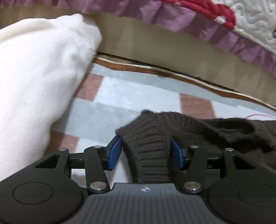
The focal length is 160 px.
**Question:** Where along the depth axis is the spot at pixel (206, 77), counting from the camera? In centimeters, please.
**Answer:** approximately 33.0 cm

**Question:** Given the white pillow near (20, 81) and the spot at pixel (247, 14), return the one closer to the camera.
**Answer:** the white pillow near (20, 81)

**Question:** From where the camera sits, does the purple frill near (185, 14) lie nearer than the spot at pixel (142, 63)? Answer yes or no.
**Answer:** yes

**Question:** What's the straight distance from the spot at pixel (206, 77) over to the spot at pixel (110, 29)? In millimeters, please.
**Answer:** approximately 231 mm

